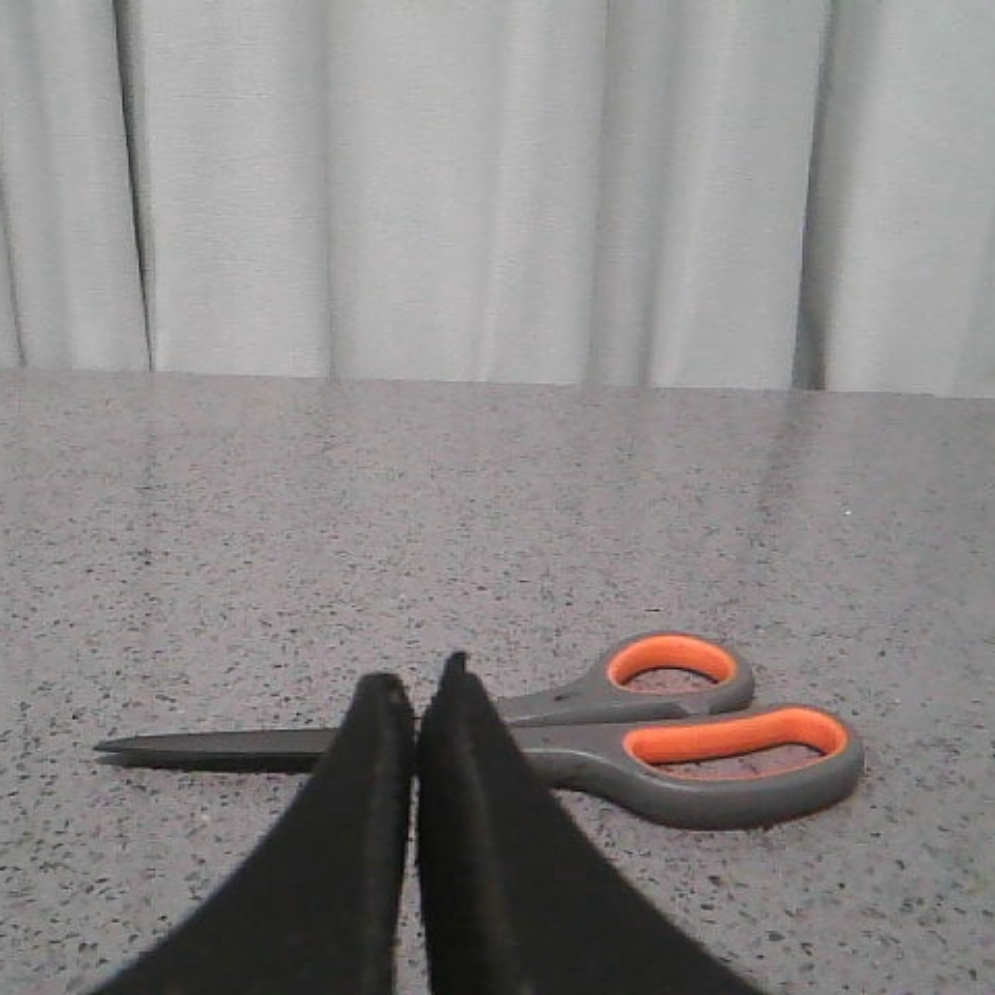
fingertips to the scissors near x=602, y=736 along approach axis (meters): 0.131
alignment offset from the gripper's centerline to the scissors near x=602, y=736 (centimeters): right by 5.0, down by 9.4
